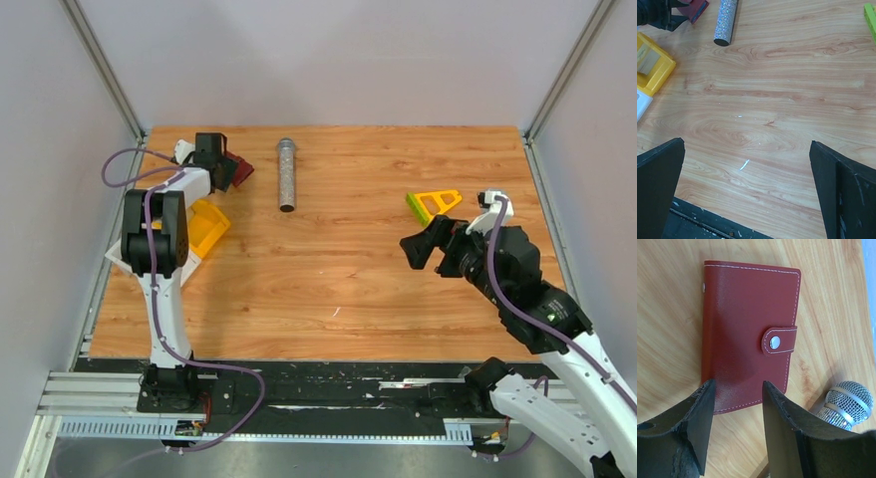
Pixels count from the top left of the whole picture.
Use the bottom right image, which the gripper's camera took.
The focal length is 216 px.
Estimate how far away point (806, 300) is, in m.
0.202
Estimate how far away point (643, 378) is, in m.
0.135
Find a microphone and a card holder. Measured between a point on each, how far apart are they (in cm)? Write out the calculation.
Microphone: pixel (845, 403), depth ≈ 23.5 cm
Card holder: pixel (748, 328), depth ≈ 14.8 cm
Gap across the image ≈ 13.0 cm
Depth gap = 23.5 − 14.8 = 8.7 cm
Total distance = √(gap across the image² + depth gap²) = √(13.0² + 8.7²) = 15.6 cm
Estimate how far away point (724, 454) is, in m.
0.196
